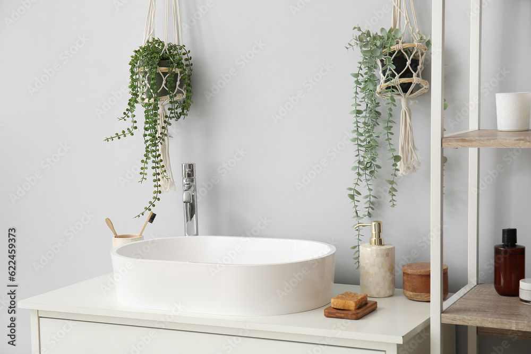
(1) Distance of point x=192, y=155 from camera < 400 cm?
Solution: yes
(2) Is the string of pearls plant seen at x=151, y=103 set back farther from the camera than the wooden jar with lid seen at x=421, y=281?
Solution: yes
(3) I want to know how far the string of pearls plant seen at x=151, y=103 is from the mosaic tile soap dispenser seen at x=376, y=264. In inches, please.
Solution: 31.3
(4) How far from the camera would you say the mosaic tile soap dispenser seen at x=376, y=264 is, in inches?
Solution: 79.6
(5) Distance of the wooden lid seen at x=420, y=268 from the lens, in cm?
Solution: 199.6
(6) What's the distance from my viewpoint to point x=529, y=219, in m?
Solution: 2.018
